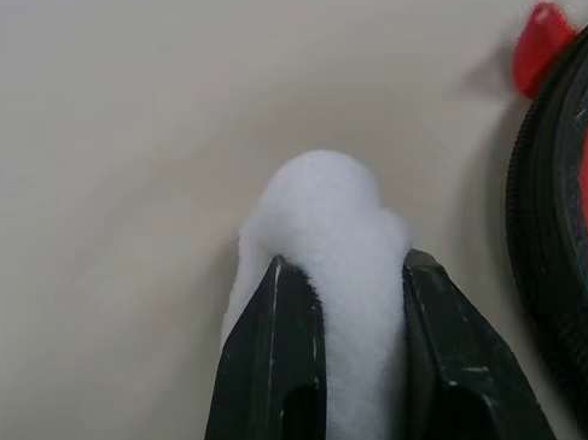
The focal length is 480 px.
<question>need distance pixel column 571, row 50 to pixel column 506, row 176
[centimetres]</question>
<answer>3.6 cm</answer>
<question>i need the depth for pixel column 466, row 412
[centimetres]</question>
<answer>6.1 cm</answer>
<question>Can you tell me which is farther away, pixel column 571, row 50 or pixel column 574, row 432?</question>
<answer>Pixel column 571, row 50</answer>
